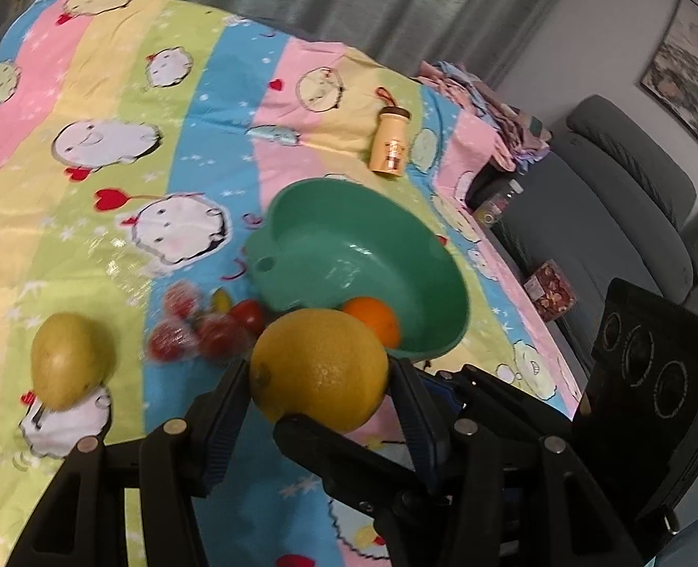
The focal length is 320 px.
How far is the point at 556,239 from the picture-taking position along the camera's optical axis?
690 mm

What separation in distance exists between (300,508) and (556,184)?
97.4cm

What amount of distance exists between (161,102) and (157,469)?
1.802 ft

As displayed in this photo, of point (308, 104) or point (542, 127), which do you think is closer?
point (308, 104)

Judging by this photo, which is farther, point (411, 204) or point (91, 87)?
point (411, 204)

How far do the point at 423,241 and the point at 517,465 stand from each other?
304 millimetres

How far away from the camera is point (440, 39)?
0.920 meters

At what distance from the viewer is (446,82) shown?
71.2 centimetres

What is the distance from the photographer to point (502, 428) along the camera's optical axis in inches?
4.81

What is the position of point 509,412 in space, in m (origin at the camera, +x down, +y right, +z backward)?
(0.061, 0.077, -0.127)

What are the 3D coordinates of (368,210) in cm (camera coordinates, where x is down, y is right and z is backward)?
(-8.3, 2.2, -35.1)

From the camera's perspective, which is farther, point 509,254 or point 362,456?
point 509,254

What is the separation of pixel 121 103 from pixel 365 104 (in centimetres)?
45.7

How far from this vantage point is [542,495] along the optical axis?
5.3cm

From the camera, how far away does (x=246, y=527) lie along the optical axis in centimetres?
14.4

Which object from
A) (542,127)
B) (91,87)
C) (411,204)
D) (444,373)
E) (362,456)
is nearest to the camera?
(362,456)

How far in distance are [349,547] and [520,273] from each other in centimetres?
78.5

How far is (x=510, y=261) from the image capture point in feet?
2.530

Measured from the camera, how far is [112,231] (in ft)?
0.763

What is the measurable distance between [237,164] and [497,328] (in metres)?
0.461

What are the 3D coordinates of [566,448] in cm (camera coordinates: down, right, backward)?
(4.7, 6.4, -6.5)

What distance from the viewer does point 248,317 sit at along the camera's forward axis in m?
0.230

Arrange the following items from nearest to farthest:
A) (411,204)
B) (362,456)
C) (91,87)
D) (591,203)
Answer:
(362,456) < (91,87) < (411,204) < (591,203)
